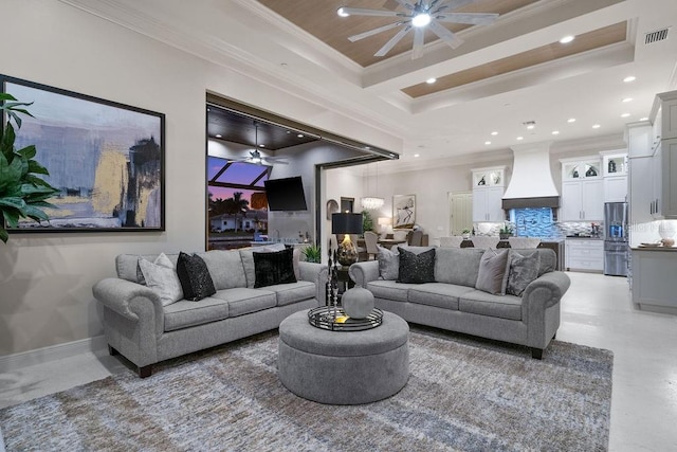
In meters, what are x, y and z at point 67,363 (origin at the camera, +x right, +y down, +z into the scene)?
(-2.32, 1.17, 2.96)

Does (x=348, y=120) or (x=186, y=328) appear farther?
(x=348, y=120)

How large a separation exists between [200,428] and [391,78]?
4672 mm

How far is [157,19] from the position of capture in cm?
355

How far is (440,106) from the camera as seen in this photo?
6.12m

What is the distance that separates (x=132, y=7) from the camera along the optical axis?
11.0ft

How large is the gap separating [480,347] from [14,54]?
4.81 meters

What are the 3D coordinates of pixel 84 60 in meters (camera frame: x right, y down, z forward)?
(-2.35, -1.53, 3.20)

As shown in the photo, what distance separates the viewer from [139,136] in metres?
3.55

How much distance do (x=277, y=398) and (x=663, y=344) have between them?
3849mm

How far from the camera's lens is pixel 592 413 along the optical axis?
7.16 ft

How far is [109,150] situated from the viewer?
3.34 meters

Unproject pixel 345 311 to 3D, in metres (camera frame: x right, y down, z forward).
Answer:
(0.05, 0.66, 2.68)

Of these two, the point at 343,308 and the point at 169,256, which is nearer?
the point at 343,308

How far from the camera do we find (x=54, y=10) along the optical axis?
305 cm

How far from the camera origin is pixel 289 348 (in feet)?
8.05

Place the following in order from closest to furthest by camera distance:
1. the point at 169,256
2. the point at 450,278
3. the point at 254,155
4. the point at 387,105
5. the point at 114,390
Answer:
the point at 114,390 < the point at 169,256 < the point at 450,278 < the point at 387,105 < the point at 254,155

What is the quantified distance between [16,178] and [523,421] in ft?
11.3

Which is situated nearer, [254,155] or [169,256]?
[169,256]

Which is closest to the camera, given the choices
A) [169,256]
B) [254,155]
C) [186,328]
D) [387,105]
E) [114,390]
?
[114,390]

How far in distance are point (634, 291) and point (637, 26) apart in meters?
3.43

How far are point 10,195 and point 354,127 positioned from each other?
5.16 metres

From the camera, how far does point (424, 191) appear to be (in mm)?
11344
